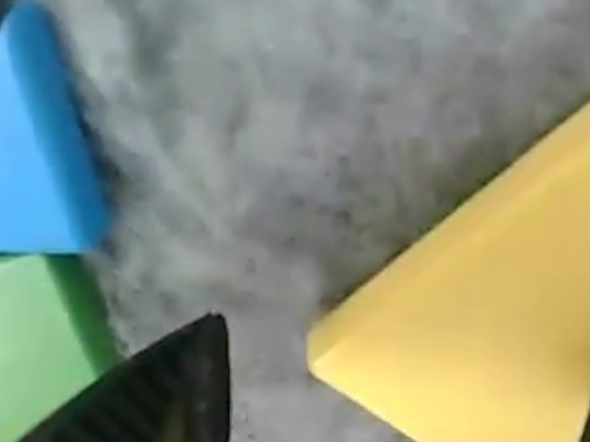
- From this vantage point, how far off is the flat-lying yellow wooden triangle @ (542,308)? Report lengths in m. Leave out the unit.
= 0.115
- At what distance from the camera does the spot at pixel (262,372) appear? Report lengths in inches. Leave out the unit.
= 5.4
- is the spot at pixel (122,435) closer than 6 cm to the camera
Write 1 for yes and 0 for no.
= 0
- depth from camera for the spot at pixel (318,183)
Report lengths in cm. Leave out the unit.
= 11.6
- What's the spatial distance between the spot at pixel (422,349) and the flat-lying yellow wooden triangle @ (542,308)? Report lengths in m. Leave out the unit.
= 0.017
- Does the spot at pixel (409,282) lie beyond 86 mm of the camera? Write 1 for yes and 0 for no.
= 1
